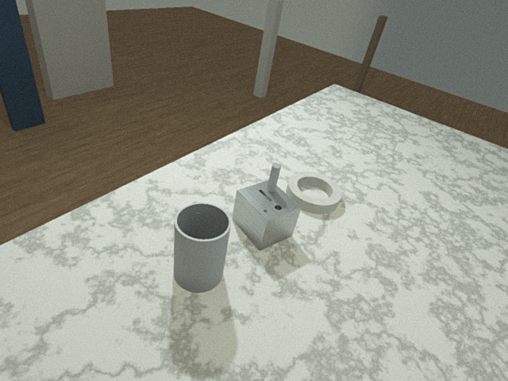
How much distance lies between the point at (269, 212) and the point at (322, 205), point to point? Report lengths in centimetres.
~15.6 cm.

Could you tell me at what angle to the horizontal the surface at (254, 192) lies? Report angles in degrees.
~0°.

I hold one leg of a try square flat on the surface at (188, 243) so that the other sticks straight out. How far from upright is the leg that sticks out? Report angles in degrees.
~89°.

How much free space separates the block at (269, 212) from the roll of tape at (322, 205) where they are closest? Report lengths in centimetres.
~6.2 cm.

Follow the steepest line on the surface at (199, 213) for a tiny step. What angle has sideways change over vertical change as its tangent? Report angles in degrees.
~0°.

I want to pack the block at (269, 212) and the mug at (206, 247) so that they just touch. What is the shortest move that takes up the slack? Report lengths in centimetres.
~7.2 cm.

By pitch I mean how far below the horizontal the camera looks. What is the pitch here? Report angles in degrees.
~37°.

